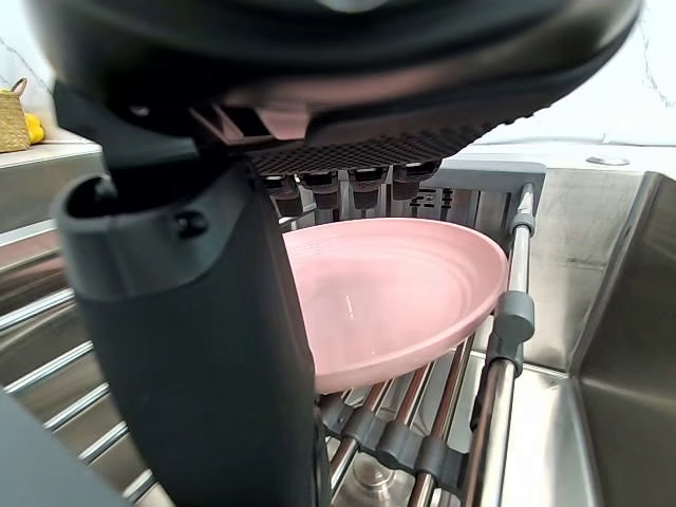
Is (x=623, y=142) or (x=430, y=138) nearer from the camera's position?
(x=430, y=138)

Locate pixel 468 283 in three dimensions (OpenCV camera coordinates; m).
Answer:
(0.076, 0.016, 0.196)

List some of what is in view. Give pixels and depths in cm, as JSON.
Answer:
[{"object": "shallow pink dish", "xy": [411, 296], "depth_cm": 21.5}]

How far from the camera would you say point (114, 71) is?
42mm

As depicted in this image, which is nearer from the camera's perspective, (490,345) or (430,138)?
(430,138)

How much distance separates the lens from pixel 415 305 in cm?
20.6

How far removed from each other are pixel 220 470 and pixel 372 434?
98 mm

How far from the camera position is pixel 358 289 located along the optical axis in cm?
23.6

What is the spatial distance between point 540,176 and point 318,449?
24.7 centimetres

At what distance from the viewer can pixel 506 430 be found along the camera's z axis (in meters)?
0.085

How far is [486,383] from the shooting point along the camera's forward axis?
0.106 meters

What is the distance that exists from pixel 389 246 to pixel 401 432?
14.0cm

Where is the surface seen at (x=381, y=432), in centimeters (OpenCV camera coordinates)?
(1.7, 7.8, 14.1)

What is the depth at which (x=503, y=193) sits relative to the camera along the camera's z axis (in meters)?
0.257

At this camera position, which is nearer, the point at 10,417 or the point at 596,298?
the point at 10,417

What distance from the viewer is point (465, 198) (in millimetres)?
274

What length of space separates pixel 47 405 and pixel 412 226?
255mm

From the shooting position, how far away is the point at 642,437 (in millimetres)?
188
